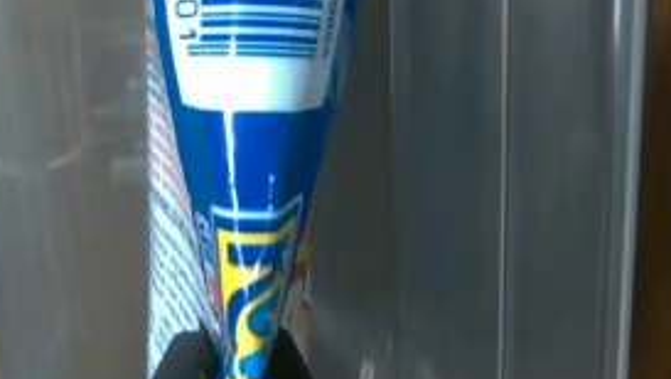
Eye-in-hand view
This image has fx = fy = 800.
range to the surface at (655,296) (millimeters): 254
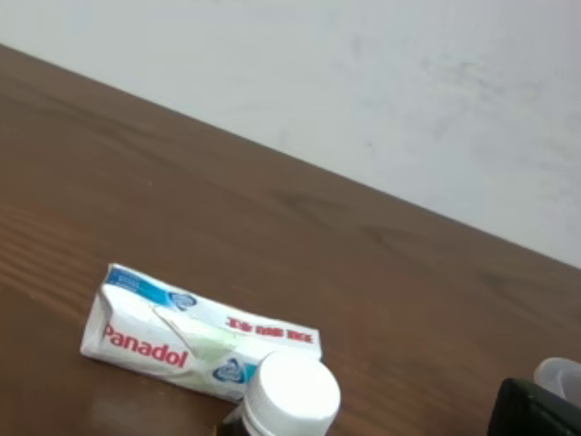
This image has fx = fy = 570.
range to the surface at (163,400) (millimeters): 302
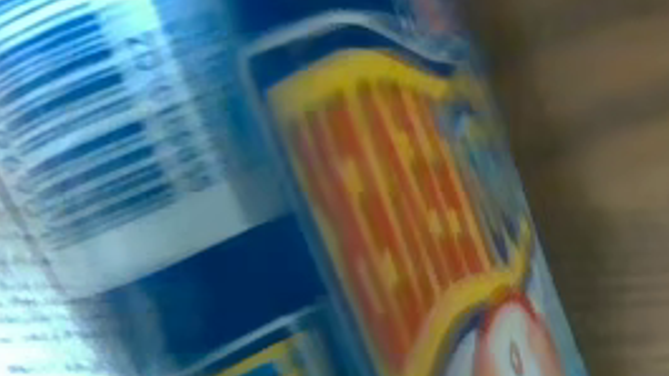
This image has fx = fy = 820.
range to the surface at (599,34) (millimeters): 165
